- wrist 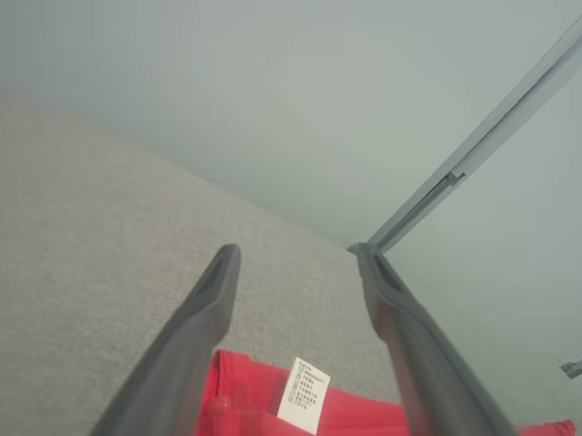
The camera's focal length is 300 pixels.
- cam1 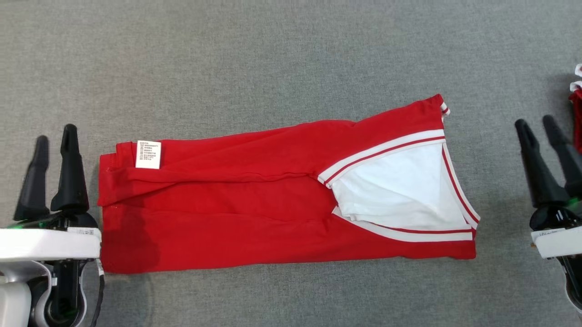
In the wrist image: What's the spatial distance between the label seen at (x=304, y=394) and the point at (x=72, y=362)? Roughly 123 millimetres.
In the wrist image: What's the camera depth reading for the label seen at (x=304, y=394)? Roughly 161 millimetres.
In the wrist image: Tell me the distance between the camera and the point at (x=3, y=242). Roughly 177 millimetres.
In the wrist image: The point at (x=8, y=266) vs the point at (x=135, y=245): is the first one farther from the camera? Nope.
